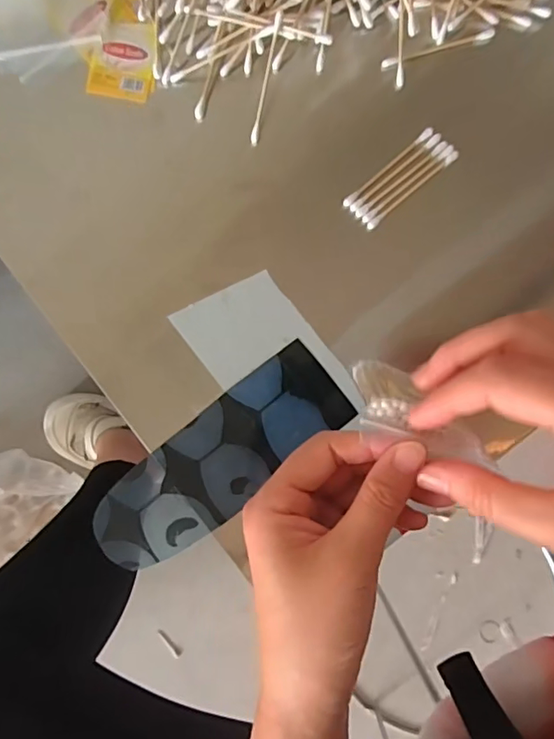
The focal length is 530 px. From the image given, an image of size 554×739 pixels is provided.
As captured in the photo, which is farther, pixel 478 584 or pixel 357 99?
pixel 478 584

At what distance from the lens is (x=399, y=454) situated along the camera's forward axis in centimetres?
23.0

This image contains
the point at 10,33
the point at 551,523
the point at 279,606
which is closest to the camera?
the point at 551,523

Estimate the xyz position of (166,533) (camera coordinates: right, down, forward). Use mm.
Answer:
(-68, 101, 325)

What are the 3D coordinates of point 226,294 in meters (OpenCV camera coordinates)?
(-0.031, -0.046, 0.328)

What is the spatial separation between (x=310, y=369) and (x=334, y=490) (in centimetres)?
9.1

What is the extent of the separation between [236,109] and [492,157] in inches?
8.90

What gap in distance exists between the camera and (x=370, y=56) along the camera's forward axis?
35.5 cm

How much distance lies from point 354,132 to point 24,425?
0.66 metres

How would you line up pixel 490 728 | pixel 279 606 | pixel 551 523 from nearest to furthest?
pixel 551 523 < pixel 279 606 < pixel 490 728

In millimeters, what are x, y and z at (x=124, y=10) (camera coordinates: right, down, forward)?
(-97, -227, 334)

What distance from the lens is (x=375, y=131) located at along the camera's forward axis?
40.2 centimetres

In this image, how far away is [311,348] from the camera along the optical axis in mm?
326

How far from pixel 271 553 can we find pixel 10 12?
0.36m

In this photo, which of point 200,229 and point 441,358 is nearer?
point 441,358

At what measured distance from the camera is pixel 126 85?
33.5 centimetres

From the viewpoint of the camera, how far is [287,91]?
349 mm

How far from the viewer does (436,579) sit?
0.78m

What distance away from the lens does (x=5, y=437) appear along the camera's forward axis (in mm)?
791

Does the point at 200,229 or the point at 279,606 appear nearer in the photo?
the point at 279,606

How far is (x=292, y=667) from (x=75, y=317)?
22.9 centimetres

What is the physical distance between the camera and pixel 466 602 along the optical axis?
2.547 feet

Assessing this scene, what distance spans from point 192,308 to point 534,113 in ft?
1.02
